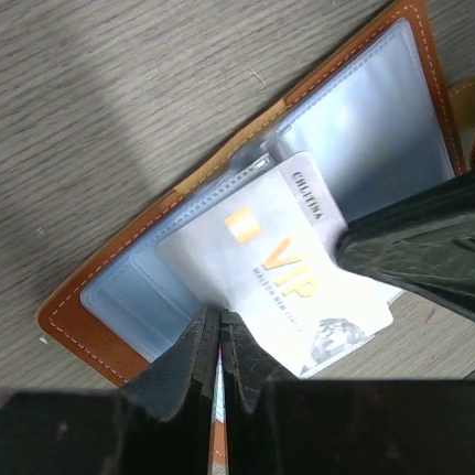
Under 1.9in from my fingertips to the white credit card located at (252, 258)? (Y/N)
Y
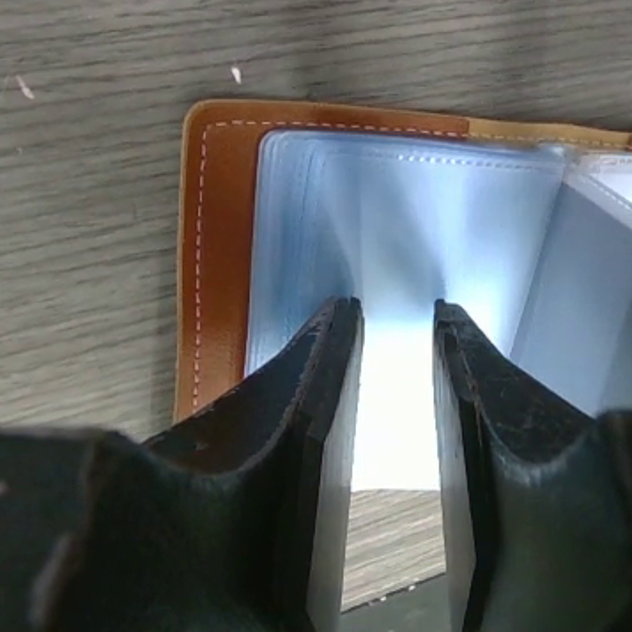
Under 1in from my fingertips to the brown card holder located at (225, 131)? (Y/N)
N
